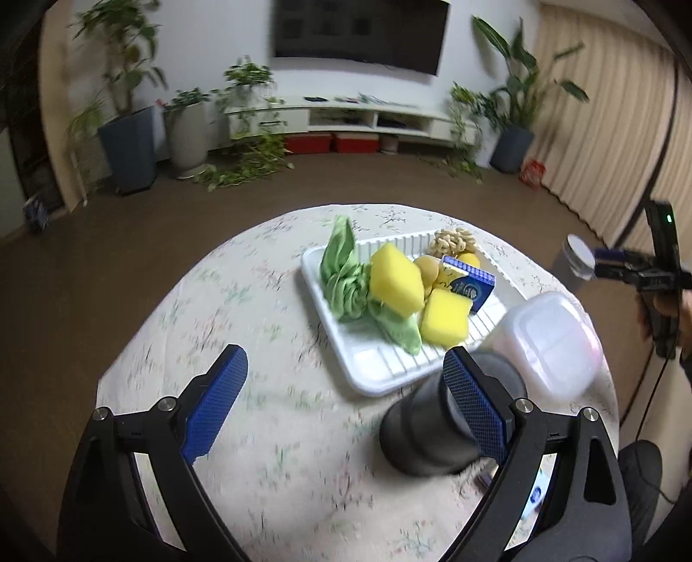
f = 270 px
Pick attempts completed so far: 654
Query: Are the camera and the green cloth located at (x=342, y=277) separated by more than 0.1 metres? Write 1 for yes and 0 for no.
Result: 1
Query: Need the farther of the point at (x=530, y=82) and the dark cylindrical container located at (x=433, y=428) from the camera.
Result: The farther one is the point at (x=530, y=82).
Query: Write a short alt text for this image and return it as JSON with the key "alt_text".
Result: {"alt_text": "Two gripper fingers above a round table with a white tray of colourful items, in a living room with potted plants"}
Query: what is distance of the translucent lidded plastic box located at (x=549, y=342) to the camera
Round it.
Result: Roughly 0.15 metres from the viewpoint.
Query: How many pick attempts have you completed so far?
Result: I have completed 654 pick attempts so far.
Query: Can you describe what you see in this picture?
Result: A white tray holding a knotted green cloth, yellow sponge-like blocks and a small blue box sits on a round table with a floral cloth, beside a dark cylindrical container and a translucent plastic container, in a room with potted plants and a wall-mounted TV.
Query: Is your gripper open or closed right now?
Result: My gripper is open.
